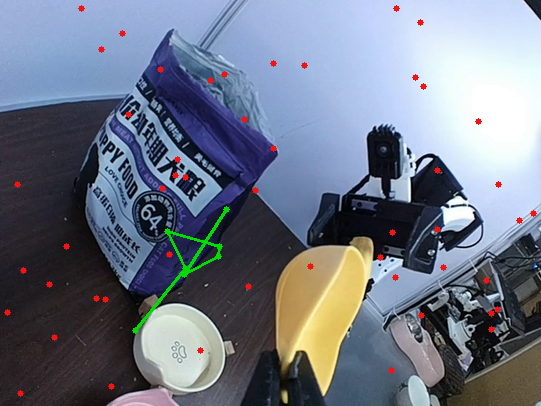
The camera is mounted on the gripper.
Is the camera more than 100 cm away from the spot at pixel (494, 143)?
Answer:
no
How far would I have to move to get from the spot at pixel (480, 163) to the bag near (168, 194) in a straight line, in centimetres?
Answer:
73.7
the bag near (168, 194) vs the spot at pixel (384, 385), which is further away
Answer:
spot at pixel (384, 385)
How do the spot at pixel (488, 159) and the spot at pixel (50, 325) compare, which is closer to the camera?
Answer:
spot at pixel (50, 325)
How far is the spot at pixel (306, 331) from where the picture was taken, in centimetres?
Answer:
9.2
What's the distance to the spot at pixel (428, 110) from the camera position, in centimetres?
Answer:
65.3
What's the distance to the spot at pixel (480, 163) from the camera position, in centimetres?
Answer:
63.1
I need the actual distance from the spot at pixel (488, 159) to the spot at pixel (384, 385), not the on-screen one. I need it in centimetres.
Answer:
65.1
